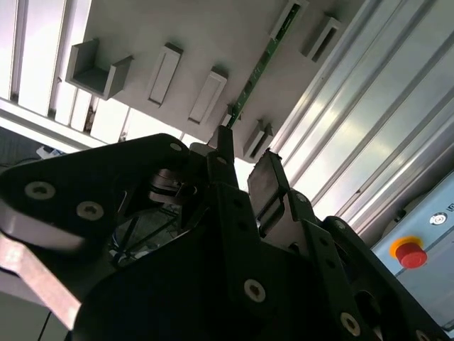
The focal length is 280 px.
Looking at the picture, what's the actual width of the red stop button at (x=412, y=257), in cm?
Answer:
The physical width of the red stop button at (x=412, y=257) comes out to 2.7cm.
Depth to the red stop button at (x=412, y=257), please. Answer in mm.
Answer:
The distance between the lens and the red stop button at (x=412, y=257) is 308mm.
